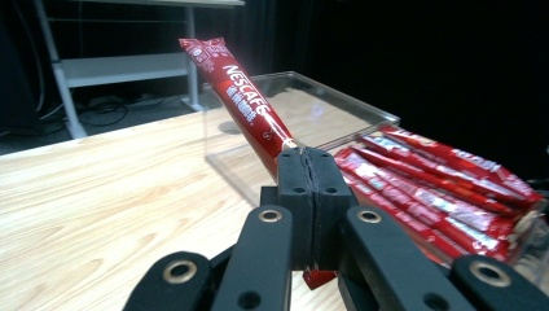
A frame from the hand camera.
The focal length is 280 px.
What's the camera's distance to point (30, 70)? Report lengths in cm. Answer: roughly 132.3 centimeters
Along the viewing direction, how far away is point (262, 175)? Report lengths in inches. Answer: roughly 12.1 inches
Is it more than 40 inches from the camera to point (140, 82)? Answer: yes
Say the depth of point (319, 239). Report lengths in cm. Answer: roughly 8.0 centimeters
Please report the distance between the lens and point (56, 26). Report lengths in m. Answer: roughly 1.354 meters
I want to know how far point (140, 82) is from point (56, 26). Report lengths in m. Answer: roughly 0.549 meters
